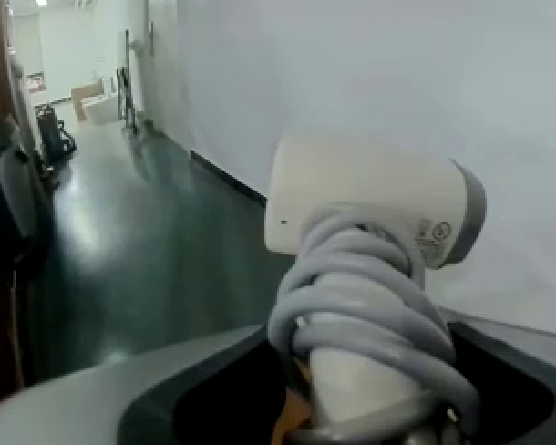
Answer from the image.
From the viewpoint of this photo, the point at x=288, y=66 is 113 cm away.
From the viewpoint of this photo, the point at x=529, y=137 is 49 cm away.
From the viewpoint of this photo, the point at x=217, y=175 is 216 cm away.
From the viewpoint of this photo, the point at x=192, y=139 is 232 cm away.
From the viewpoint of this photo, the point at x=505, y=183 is 58 cm away.
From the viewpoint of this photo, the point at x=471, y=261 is 77 cm away.
